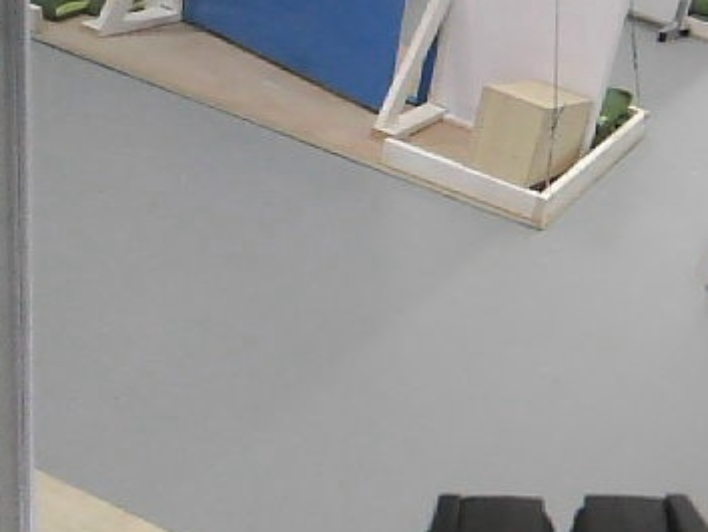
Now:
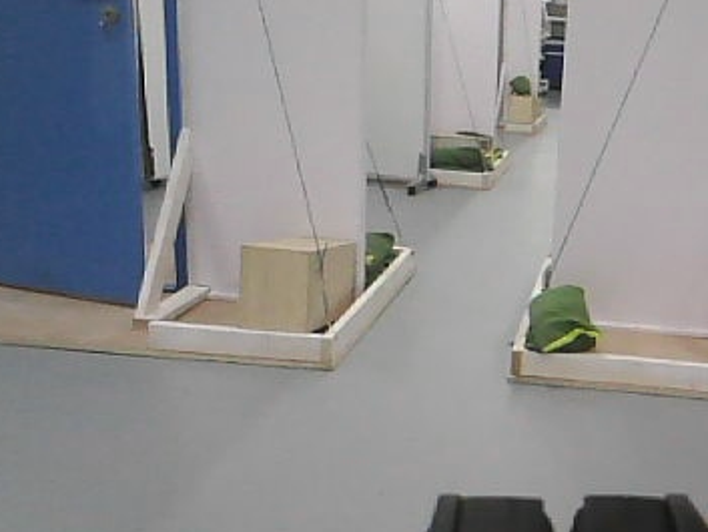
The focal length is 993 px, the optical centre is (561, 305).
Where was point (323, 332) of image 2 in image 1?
[541, 190]
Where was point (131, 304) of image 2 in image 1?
[374, 109]
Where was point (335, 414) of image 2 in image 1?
[533, 281]
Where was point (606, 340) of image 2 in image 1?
out of view
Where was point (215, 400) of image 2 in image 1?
[427, 235]
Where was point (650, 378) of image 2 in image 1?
out of view
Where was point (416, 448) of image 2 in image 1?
[600, 341]
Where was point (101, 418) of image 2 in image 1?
[324, 228]
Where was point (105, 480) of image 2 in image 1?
[316, 296]
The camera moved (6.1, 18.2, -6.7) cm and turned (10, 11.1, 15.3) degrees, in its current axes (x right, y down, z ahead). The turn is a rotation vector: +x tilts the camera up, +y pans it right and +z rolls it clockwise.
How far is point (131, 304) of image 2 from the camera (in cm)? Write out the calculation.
In image 1: (374, 109)
Lens distortion: small
With the camera's turn undone = (374, 109) rotated by (-10, -11.1, -15.3) degrees = (146, 362)
Disparity in y = 362 − 304 = 58 px
Pixels from centre = 362 − 305 = 57 px
Depth = (focal length × move down − pixels from centre × move ahead) / disparity = (993 × 18.2 − 57 × (-6.7)) / 58 = (18072.6 − (-381.9)) / 58 = 18454.5 / 58 = 318.2 cm
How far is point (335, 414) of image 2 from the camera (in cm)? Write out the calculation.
In image 1: (533, 281)
Lens distortion: small
With the camera's turn undone = (533, 281) rotated by (-10, -11.1, -15.3) degrees = (355, 490)
Disparity in y = 490 − 414 = 76 px
Pixels from centre = 490 − 305 = 185 px
Depth = (focal length × move down − pixels from centre × move ahead) / disparity = (993 × 18.2 − 185 × (-6.7)) / 76 = (18072.6 − (-1239.5)) / 76 = 19312.1 / 76 = 254.1 cm
